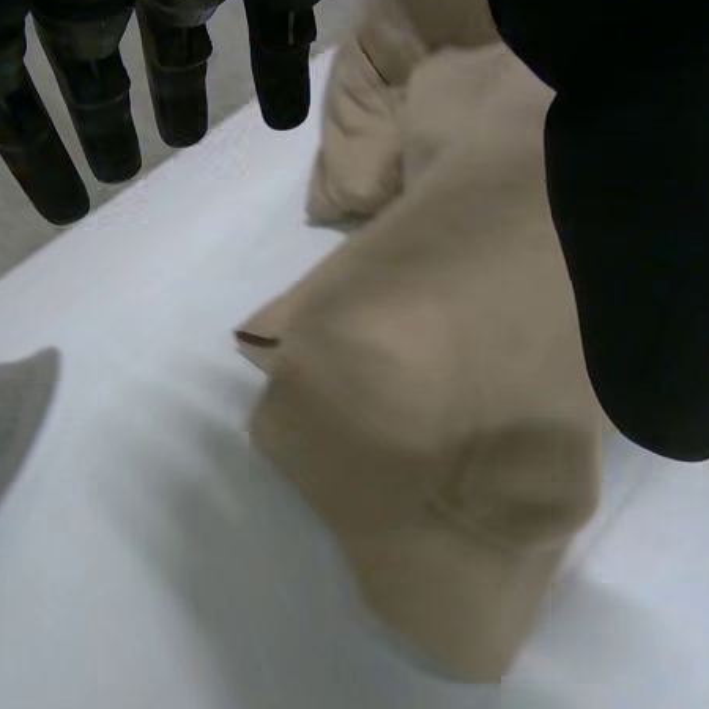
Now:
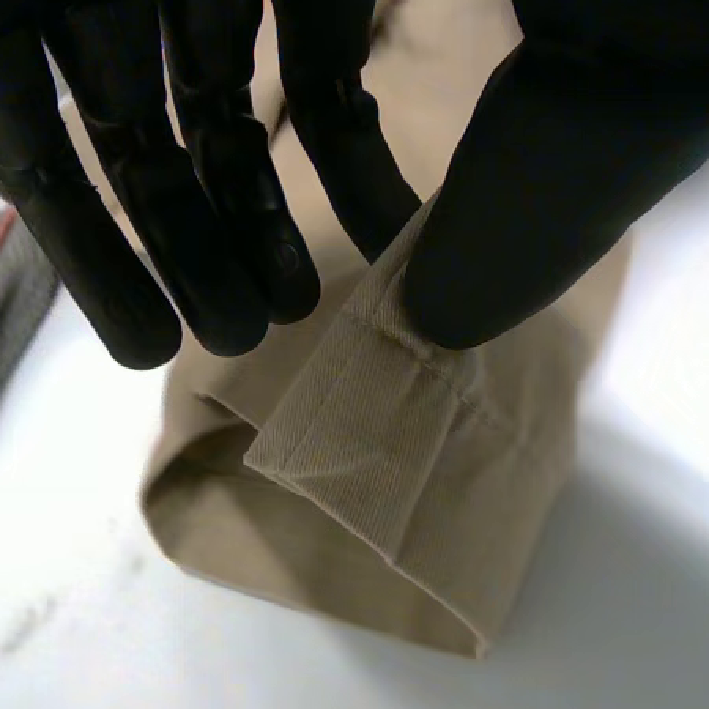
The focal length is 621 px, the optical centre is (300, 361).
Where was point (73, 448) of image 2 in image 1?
out of view
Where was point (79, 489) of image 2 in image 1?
out of view
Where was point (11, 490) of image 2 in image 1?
out of view
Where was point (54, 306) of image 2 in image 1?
out of view
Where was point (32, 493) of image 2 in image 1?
out of view
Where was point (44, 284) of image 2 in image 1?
out of view
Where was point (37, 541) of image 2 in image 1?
out of view
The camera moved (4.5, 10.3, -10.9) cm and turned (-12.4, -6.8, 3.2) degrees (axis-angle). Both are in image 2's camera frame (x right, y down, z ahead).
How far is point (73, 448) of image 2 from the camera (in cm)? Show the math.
Same point in image 1: out of view, so can't triangulate
Depth ≈ 26.3 cm
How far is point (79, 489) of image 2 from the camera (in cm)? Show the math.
Same point in image 1: out of view, so can't triangulate
Depth ≈ 24.6 cm
